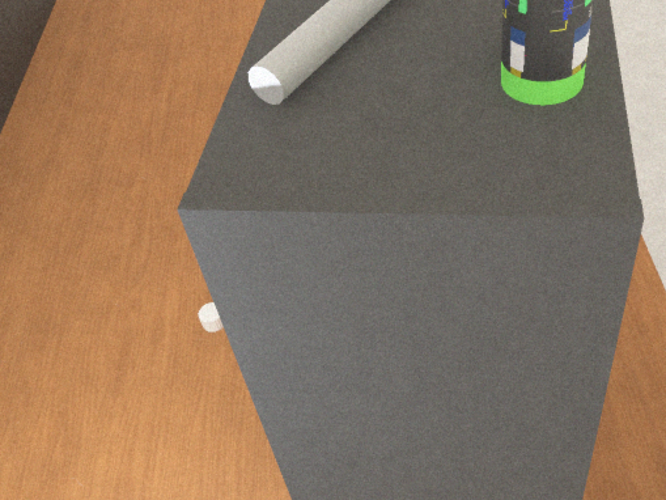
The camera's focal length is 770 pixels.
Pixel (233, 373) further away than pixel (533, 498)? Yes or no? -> yes
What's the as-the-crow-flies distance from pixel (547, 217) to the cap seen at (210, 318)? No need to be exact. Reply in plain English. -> Roughly 79 cm in a straight line.
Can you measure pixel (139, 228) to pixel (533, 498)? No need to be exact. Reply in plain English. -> That's roughly 86 cm.
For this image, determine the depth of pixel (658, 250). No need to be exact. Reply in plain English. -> Close to 227 cm.
